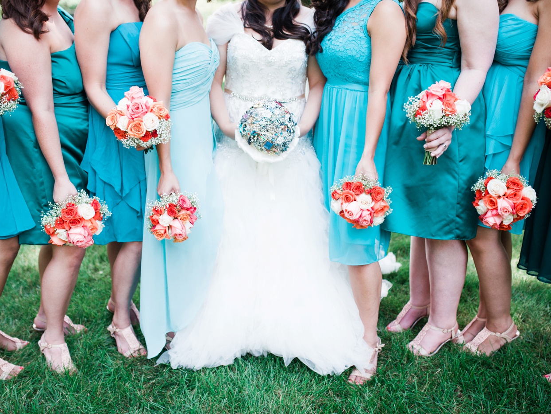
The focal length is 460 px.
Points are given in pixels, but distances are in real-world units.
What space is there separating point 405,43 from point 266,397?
7.73 feet

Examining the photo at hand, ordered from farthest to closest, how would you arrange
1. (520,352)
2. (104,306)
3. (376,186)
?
(104,306), (520,352), (376,186)

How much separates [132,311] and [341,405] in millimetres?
1937

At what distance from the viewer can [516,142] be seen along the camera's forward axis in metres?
2.89

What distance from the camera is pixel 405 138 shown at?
9.91 feet

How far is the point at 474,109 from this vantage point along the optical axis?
115 inches

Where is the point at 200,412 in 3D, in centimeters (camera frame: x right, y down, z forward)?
(-45, 123, 277)

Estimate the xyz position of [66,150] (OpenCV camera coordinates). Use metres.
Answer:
(-1.38, -0.37, 3.04)

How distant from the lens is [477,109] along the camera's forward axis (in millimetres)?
2941

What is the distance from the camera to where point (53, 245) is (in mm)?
3146

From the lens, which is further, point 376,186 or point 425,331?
point 425,331

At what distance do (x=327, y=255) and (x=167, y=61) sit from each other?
1.67 metres

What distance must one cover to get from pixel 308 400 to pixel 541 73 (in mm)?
2442

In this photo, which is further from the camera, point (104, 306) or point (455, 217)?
point (104, 306)

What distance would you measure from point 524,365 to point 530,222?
968mm

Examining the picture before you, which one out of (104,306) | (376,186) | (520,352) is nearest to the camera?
(376,186)

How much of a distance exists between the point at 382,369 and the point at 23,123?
9.27 feet

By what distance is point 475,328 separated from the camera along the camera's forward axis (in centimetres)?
357

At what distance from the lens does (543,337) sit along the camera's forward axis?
11.6 feet

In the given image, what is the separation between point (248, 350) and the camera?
3238 millimetres

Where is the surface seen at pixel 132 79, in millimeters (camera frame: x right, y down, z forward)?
(-963, -860, 3118)

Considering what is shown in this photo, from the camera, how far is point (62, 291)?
10.3 feet

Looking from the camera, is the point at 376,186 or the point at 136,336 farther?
the point at 136,336
